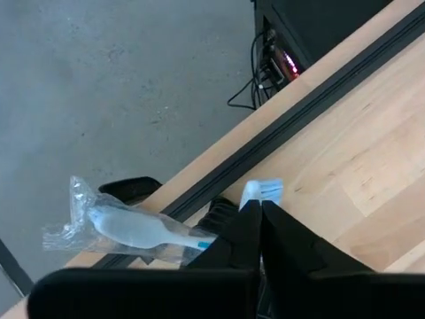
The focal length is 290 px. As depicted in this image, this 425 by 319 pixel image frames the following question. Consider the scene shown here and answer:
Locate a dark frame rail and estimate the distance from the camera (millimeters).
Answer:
(301,124), 243 millimeters

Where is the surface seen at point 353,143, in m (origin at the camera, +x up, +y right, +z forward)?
(0.015, 0.126, 0.248)

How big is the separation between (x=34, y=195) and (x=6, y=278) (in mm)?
386

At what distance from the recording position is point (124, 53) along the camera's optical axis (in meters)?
1.18

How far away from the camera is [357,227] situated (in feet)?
0.81

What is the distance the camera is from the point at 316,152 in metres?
0.25

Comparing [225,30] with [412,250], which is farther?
[225,30]

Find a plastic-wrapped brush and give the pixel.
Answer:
(123, 232)

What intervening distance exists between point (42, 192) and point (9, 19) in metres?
0.73

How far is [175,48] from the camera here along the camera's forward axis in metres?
1.14

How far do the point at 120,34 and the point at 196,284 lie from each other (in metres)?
1.31

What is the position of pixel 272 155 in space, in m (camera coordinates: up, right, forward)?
(0.004, 0.055, 0.259)

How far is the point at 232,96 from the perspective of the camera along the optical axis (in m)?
1.10

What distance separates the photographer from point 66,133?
121.7cm

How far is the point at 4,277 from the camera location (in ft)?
4.18

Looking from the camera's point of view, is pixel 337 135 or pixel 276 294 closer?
pixel 276 294

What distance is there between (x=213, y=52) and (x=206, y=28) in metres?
0.10

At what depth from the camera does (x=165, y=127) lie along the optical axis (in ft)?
3.77

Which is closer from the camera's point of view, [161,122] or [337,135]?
[337,135]
